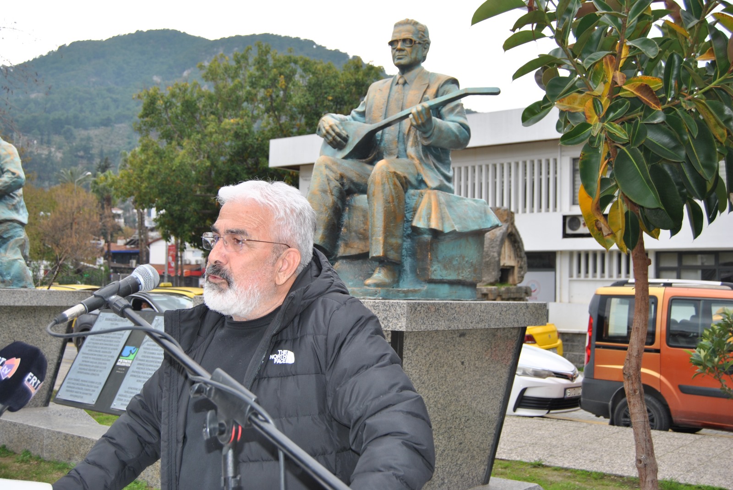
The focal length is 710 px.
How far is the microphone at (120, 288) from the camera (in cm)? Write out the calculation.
Edges: (54, 322), (157, 271)
Real size across the view ≈ 35.5 cm
Apparent size = √((157 - 54)² + (322 - 271)²) = 115 px
Distance = focal length · real size / apparent size = 710 · 35.5 / 115 = 219.2 cm
